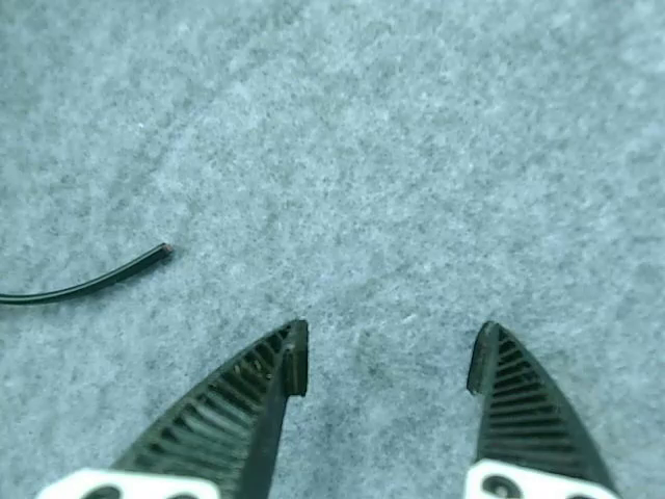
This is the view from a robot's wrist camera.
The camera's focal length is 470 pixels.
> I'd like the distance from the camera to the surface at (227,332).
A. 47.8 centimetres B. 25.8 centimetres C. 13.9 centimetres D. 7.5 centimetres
C
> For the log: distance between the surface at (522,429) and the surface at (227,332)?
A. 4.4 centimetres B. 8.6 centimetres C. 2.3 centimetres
B
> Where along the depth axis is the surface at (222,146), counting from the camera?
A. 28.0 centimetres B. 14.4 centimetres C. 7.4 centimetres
B
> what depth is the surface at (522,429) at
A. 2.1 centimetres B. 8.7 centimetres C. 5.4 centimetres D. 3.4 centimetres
B
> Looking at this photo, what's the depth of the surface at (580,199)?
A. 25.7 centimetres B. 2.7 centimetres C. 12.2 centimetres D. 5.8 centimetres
C
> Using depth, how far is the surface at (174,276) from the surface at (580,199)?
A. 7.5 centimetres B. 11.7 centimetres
B
